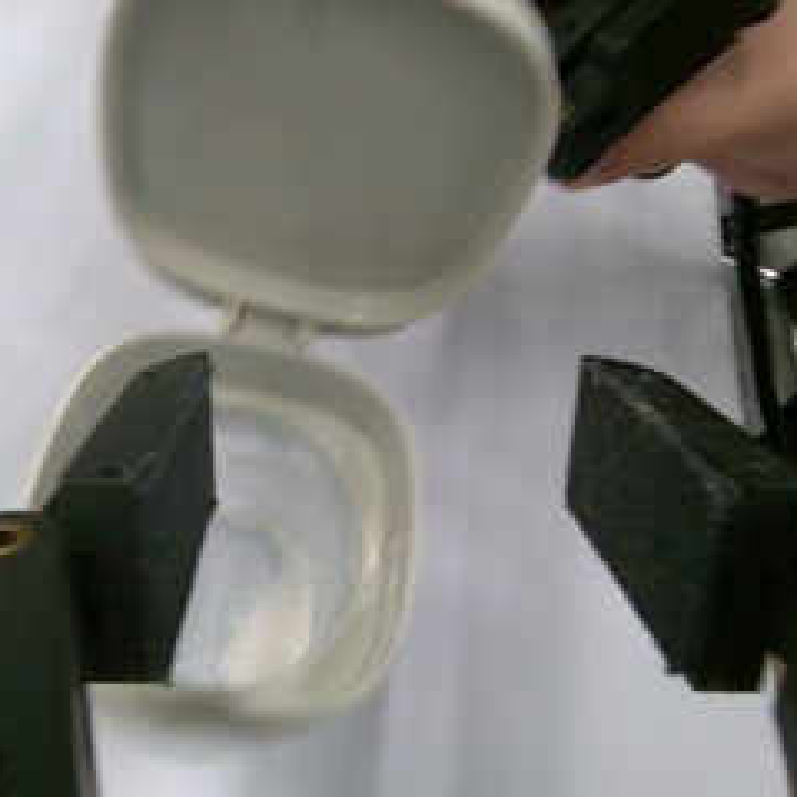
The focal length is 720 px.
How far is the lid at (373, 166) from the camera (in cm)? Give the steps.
Real size: about 7.8 cm
Opposite edges: (107, 166), (542, 166)
Size in pixels = 542 - 107 = 435 px
Distance = focal length * real size / size in pixels = 720 * 7.8 / 435 = 12.9 cm
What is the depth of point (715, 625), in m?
0.074
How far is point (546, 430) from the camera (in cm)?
28.3
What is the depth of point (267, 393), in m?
0.164
